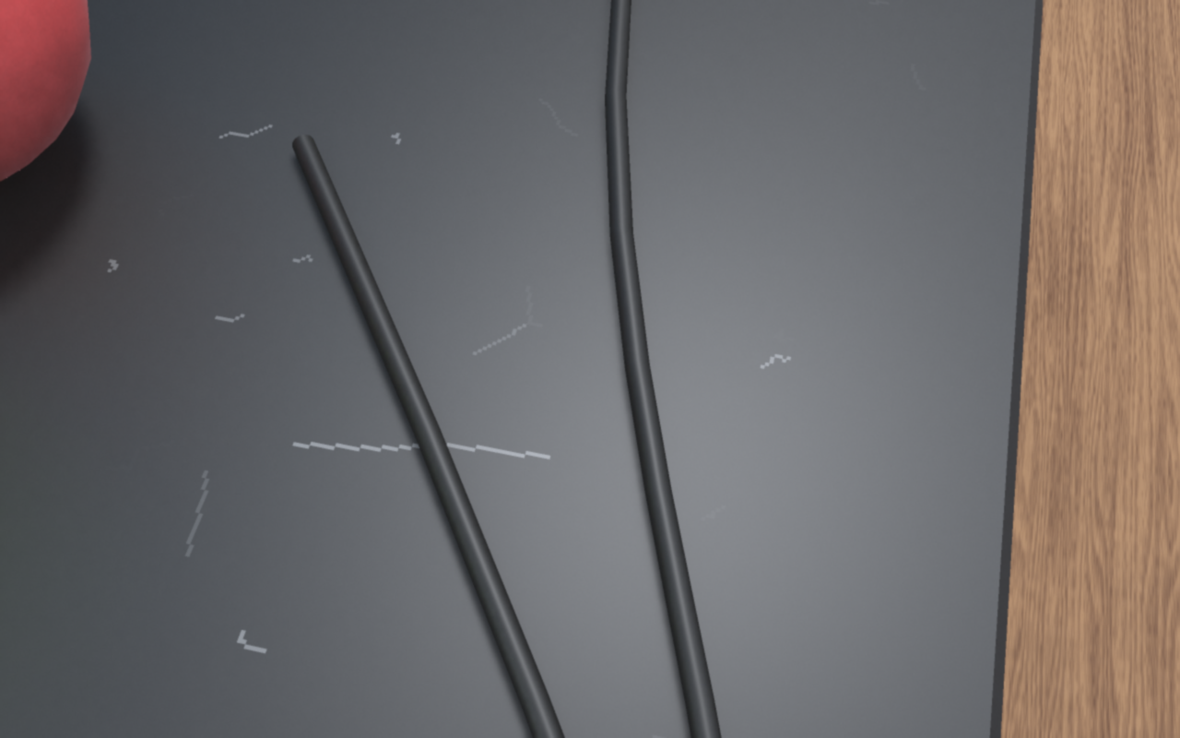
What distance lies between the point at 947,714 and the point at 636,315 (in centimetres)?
7.9

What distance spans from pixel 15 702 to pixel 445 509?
0.066 m

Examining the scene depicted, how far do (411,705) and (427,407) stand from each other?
0.047m

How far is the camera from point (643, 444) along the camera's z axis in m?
0.208

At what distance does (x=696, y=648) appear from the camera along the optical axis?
0.622ft

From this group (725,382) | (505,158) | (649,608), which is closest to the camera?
(649,608)

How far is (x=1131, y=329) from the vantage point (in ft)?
3.560

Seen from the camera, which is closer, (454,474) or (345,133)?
(454,474)

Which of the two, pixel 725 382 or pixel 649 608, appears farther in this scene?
pixel 725 382

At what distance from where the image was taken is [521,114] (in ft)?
0.827

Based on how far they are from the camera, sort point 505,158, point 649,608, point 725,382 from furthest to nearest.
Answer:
point 505,158 → point 725,382 → point 649,608

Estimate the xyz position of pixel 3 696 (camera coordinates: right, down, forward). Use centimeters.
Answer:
(-8.3, 4.6, 19.0)

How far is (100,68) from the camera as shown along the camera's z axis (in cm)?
25.8

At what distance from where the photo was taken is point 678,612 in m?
0.193

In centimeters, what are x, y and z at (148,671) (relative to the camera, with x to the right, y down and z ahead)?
(-6.3, 4.3, 19.2)

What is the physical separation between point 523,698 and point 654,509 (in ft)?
0.114

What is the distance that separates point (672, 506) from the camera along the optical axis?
0.664 ft

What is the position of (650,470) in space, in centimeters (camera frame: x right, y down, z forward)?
(0.9, 1.6, 20.5)

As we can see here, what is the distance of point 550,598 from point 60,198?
0.118 m

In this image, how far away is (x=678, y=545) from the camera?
0.652 ft

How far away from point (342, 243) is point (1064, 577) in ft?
2.777

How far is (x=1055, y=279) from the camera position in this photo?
43.84 inches
